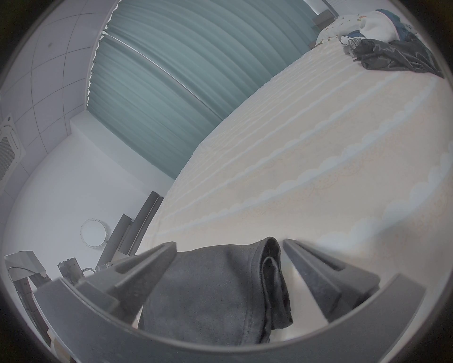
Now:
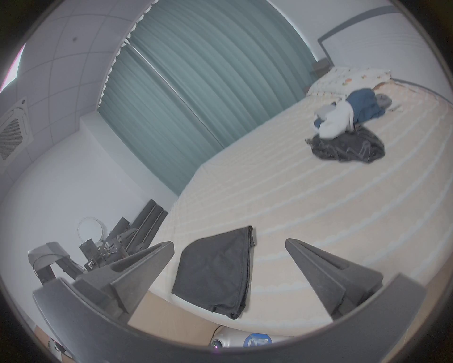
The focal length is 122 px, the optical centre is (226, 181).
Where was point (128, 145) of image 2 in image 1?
[122, 138]
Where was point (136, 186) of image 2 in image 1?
[135, 179]
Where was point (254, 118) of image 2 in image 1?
[256, 81]
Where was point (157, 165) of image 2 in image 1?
[154, 154]
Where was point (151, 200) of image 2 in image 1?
[152, 192]
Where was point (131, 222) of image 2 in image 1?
[133, 218]
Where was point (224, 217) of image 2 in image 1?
[218, 199]
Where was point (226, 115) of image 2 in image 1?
[222, 82]
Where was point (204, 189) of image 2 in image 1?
[197, 165]
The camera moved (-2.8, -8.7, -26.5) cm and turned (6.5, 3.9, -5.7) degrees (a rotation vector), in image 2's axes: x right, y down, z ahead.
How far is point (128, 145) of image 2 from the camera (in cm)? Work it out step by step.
Same point in image 1: (122, 138)
Lens distortion: too large to triangulate
Depth ≈ 210.6 cm
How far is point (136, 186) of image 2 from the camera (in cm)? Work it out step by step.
Same point in image 1: (135, 179)
Lens distortion: too large to triangulate
Depth ≈ 207.6 cm
